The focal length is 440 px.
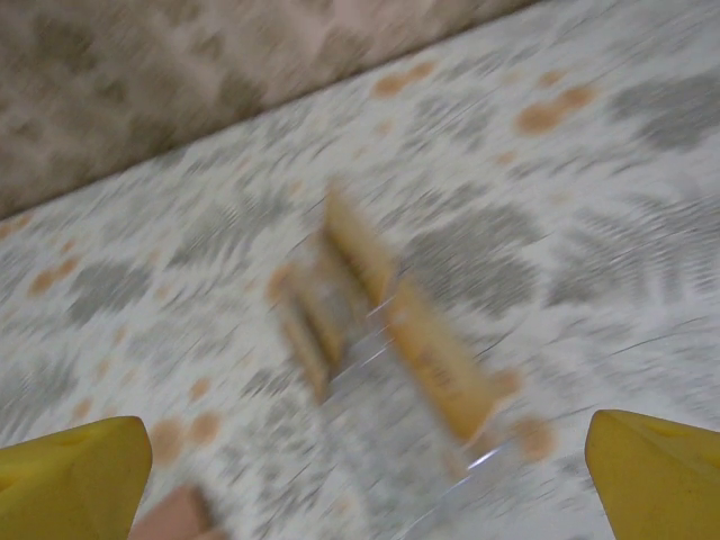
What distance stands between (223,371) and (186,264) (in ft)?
0.479

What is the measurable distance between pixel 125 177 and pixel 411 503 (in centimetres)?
56.5

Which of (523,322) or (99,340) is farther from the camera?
(99,340)

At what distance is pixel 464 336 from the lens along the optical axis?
0.331 m

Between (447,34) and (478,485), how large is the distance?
484 mm

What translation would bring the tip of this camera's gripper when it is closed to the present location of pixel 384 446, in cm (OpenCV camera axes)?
(1.4, 9.0, 21.9)

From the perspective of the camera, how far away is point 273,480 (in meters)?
0.327

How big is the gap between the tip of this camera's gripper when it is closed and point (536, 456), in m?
0.228

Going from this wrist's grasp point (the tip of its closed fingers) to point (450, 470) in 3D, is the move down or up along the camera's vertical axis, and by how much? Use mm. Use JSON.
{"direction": "down", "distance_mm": 98}

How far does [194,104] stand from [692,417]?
0.593m

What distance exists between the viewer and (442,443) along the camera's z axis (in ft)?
0.981

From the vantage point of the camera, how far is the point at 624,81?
0.395 m

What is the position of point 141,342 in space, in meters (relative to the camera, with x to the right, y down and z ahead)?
(-0.226, 0.074, 0.445)

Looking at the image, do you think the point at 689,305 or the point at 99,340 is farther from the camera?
the point at 99,340

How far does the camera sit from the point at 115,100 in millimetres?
545

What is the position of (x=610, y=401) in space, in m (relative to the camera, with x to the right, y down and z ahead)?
(0.157, 0.083, 0.277)

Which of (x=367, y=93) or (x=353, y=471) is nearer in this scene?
(x=353, y=471)

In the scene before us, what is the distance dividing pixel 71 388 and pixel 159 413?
128mm

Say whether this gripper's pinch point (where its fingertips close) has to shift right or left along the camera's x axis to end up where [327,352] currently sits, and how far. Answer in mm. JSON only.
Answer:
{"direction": "left", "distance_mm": 26}

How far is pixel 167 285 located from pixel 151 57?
0.268 metres

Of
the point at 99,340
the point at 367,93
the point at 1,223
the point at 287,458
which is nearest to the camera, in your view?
the point at 287,458

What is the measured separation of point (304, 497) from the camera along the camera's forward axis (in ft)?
1.028

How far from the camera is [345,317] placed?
0.957ft

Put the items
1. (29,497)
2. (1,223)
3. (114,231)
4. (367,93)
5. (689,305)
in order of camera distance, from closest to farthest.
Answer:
(29,497)
(689,305)
(367,93)
(114,231)
(1,223)

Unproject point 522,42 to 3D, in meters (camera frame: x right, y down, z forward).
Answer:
(0.171, -0.244, 0.467)

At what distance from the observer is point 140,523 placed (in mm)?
332

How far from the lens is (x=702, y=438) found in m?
0.076
